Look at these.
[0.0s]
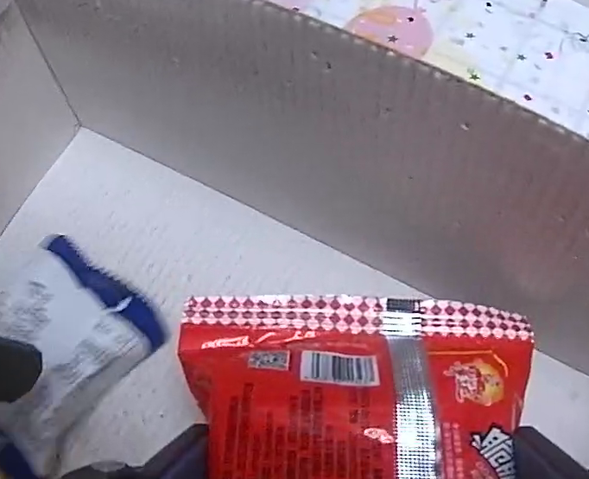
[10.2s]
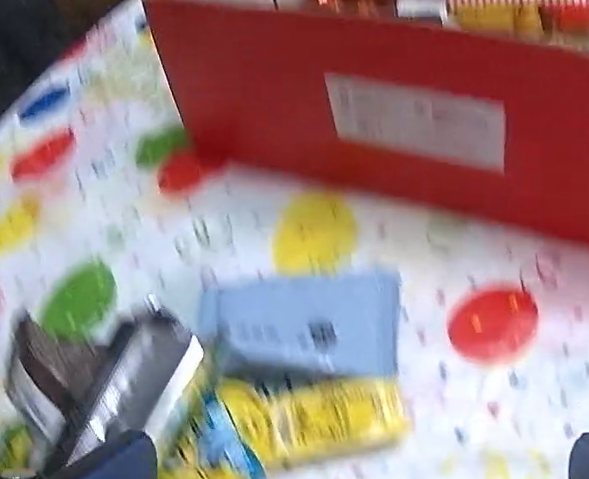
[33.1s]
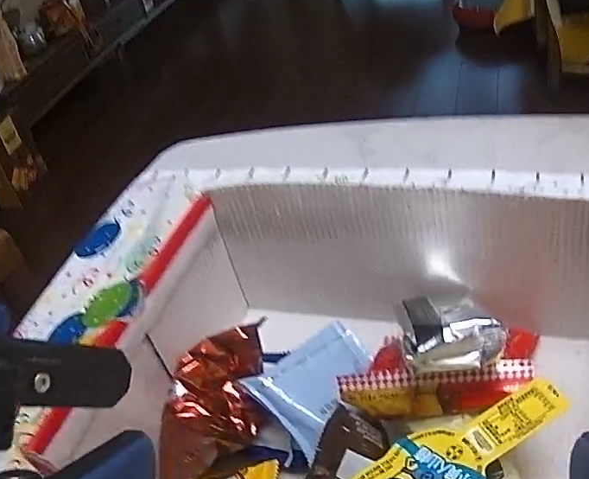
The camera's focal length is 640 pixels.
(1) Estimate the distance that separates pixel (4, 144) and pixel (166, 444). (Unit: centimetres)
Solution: 220.4
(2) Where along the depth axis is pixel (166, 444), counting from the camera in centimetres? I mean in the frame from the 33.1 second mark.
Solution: 34.8
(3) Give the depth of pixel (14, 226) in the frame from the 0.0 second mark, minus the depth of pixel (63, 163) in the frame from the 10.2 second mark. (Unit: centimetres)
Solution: -14.3
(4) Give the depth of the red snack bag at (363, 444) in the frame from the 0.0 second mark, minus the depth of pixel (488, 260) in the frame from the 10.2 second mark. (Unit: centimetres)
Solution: -15.5
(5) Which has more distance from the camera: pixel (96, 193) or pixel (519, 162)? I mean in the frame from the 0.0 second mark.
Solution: pixel (96, 193)
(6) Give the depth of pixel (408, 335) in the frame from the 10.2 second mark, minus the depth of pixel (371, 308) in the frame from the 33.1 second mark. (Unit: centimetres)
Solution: -16.3
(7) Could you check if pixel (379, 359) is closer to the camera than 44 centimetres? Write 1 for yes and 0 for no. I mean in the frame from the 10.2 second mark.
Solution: 1
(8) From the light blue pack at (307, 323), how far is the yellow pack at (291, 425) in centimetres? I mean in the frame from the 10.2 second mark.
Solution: 4.3
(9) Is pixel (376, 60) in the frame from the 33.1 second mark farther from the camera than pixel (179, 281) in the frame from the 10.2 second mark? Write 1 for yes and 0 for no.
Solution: 1
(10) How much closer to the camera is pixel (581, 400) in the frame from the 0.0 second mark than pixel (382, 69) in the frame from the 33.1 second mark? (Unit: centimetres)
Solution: 226.1
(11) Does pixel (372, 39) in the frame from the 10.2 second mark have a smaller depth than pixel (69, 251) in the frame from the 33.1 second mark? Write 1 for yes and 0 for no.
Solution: 1
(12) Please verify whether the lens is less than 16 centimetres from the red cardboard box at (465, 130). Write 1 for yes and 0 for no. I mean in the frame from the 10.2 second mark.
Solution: 0
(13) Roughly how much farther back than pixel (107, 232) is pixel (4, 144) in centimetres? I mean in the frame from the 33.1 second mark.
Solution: 163.0
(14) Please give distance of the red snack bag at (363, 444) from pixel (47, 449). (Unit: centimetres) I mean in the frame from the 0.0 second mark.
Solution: 12.6
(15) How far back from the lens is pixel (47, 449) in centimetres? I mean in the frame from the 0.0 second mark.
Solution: 20.1
